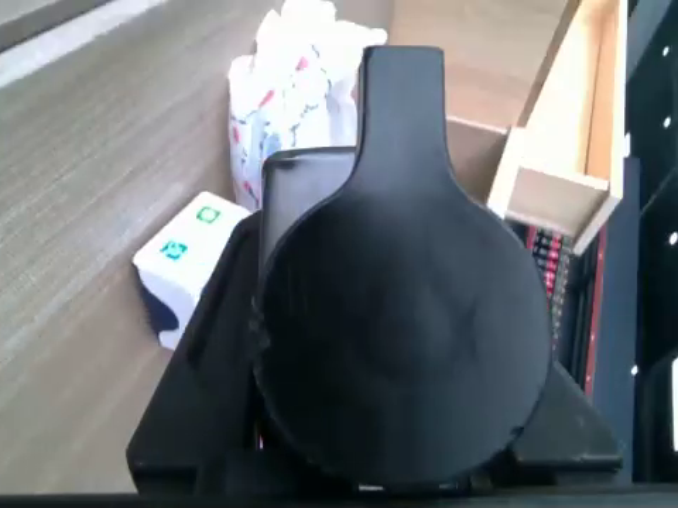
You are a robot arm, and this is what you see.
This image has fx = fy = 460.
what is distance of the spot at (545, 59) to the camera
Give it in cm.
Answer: It's about 72.4 centimetres away.
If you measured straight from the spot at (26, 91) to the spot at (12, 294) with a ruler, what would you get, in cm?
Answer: Roughly 11.5 centimetres.
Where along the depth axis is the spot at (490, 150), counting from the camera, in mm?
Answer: That's 822 millimetres.
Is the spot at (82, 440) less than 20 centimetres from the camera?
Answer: no
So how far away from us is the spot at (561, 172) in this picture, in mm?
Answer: The spot at (561, 172) sits about 858 millimetres away.
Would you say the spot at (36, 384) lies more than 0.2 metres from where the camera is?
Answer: yes
